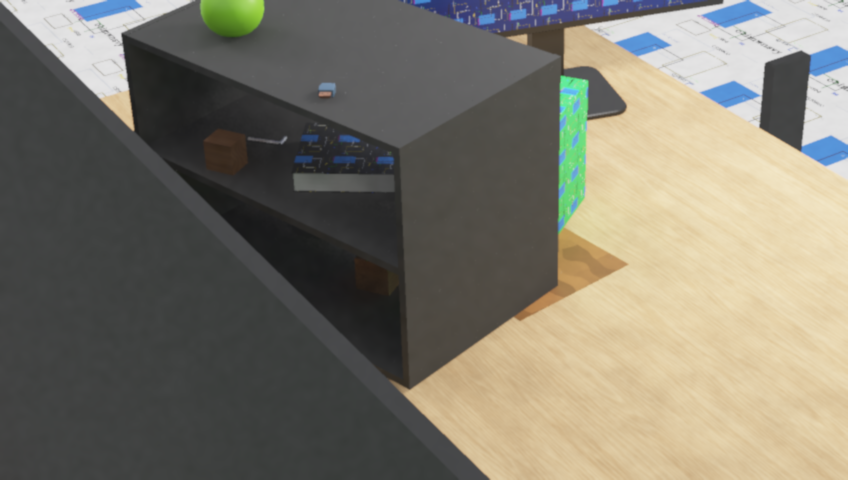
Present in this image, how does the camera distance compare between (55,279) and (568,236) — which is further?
(568,236)

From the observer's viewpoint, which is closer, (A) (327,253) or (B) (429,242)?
(B) (429,242)

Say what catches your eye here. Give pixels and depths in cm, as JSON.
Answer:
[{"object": "block", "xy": [225, 152], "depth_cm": 222.1}]

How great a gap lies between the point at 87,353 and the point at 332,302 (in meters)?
0.329

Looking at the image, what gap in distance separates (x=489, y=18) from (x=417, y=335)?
73.2cm

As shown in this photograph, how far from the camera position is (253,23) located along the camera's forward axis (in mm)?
2177

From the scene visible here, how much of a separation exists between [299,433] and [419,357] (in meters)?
0.543

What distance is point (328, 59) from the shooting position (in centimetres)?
213.9

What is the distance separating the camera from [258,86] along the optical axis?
6.832ft

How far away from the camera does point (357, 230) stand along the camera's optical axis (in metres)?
2.111

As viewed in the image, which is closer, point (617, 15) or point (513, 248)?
point (513, 248)

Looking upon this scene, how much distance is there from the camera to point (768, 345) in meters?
2.183

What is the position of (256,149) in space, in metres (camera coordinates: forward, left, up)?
(2.293, 0.226, 0.122)

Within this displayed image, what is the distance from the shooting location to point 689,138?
2648 mm

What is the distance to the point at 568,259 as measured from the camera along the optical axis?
2366 mm

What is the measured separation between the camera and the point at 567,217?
2.442 m

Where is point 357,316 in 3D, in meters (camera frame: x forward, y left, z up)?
(2.246, 0.088, -0.101)

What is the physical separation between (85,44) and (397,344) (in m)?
3.029
